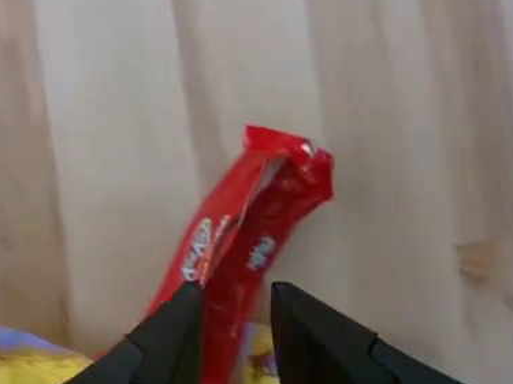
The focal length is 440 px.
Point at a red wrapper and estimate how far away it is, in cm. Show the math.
Pixel: (274, 185)
Edge pixels: (176, 252), (257, 293)
Span in pixels = sqrt((257 - 176)^2 + (293 - 252)^2) = 91 px
True span: about 2.6 cm
Distance from the camera = focal length * true span / span in pixels = 440 * 2.6 / 91 = 12.6 cm
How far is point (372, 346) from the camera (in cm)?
7.1
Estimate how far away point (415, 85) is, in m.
0.16
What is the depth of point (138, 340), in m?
0.07
